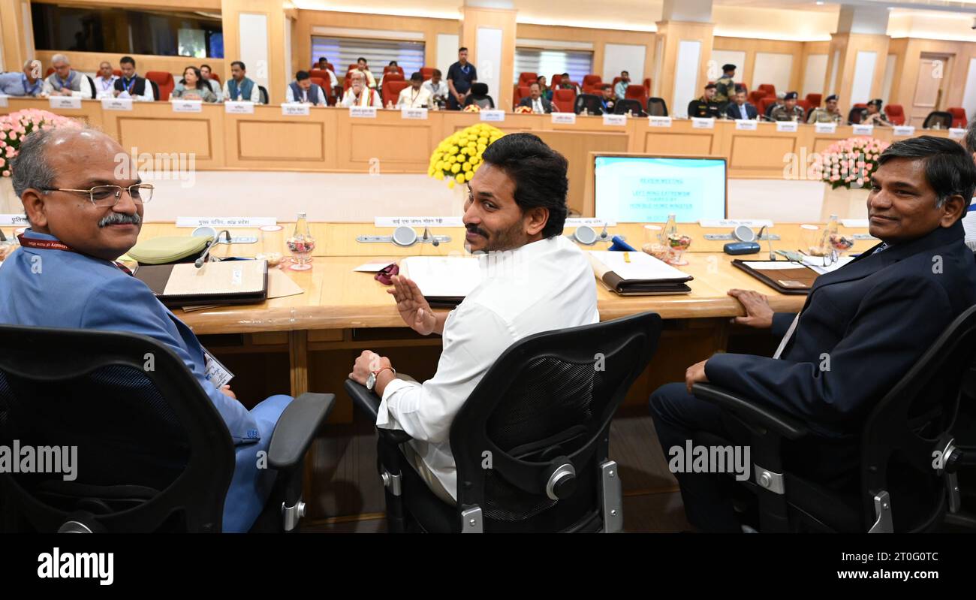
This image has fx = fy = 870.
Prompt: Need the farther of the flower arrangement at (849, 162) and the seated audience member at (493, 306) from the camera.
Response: the flower arrangement

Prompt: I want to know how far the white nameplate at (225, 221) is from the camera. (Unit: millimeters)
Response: 2925 millimeters

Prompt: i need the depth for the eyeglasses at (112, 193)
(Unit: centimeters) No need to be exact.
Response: 174 centimeters

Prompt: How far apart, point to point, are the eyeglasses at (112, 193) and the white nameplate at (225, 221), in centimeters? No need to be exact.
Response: 119 centimeters

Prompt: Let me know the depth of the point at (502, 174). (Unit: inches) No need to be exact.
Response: 73 inches

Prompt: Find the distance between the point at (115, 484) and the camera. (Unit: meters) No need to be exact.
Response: 1.62 meters

